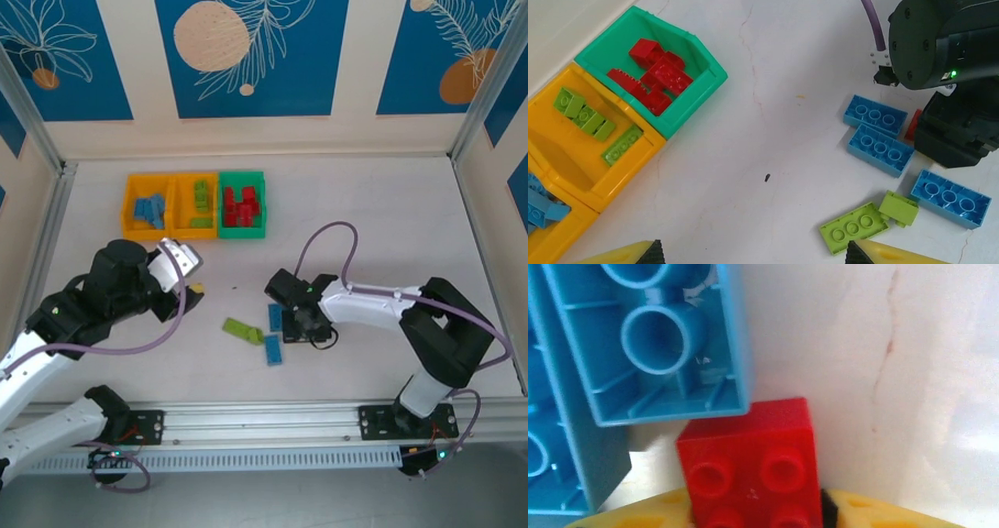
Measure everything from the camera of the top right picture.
Does the TCP fall short of the end bin seen at (545, 250) after 10 in along its heading? (Y/N)
N
Does the end bin seen at (545, 250) lie left or right of the jaws?
left
